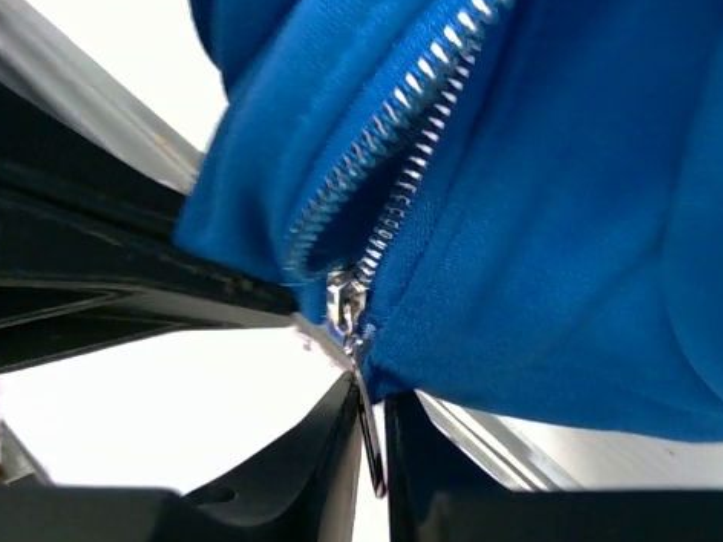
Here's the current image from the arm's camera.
* **measured distance the spot at pixel (265, 259) to the spot at pixel (403, 339) (cm):** 3.2
* **distance from camera to the spot at pixel (265, 259) (cm):** 12.3
* **nearer to lens (the spot at pixel (526, 473) / the spot at pixel (403, 339)):** spot at pixel (403, 339)
* **farther object (the spot at pixel (313, 66) | the spot at pixel (101, 435)):** spot at pixel (101, 435)
* **distance from the spot at pixel (526, 473) to the spot at pixel (323, 427) (cm):** 18.6
* **Euclidean distance the spot at pixel (313, 66) to the spot at pixel (101, 435) (cm):** 56.1
